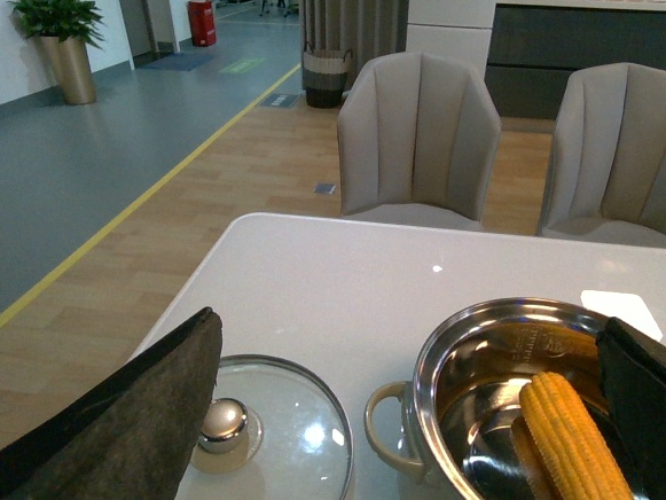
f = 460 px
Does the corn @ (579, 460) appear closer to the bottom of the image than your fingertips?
Yes.

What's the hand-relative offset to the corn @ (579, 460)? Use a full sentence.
Along the gripper's own axes, the corn @ (579, 460) is offset from the fingertips by 5.6 inches to the right, 9.1 inches down and 4.7 inches forward.

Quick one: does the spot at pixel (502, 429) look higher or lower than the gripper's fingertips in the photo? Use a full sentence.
The spot at pixel (502, 429) is lower in the photo.

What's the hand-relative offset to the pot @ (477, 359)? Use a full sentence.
Along the gripper's own axes, the pot @ (477, 359) is offset from the fingertips by 3.8 inches to the right, 9.8 inches down and 9.2 inches forward.

